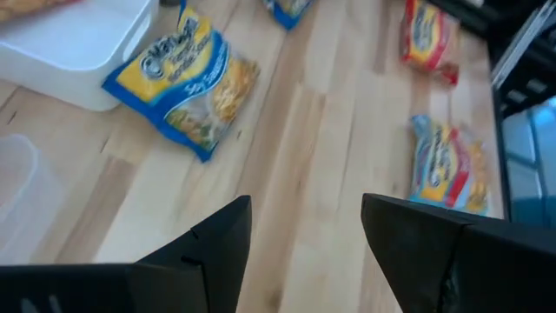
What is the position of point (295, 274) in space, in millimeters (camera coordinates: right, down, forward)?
(16, 119, 292)

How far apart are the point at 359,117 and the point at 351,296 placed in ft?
0.75

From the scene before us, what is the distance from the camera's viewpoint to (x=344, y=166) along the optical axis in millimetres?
360

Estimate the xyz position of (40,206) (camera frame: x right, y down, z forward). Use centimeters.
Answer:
(-20.6, 4.0, 23.8)

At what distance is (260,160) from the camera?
0.32 metres

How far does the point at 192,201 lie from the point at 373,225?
22.1 centimetres

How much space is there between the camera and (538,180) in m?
2.17

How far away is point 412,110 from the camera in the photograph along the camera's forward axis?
17.35 inches

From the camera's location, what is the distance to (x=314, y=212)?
323mm

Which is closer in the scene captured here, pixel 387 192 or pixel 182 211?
pixel 182 211

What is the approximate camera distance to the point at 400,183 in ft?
1.25

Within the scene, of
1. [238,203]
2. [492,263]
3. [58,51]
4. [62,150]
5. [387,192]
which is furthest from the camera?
[387,192]

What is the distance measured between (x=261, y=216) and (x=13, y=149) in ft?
0.77

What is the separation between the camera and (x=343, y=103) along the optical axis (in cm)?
39.7

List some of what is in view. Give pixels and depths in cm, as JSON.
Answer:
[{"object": "blue-yellow packet", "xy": [185, 83], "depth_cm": 27.2}]

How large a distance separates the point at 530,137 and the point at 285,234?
2938mm

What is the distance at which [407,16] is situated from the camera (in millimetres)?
501

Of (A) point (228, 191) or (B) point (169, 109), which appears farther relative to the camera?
(A) point (228, 191)
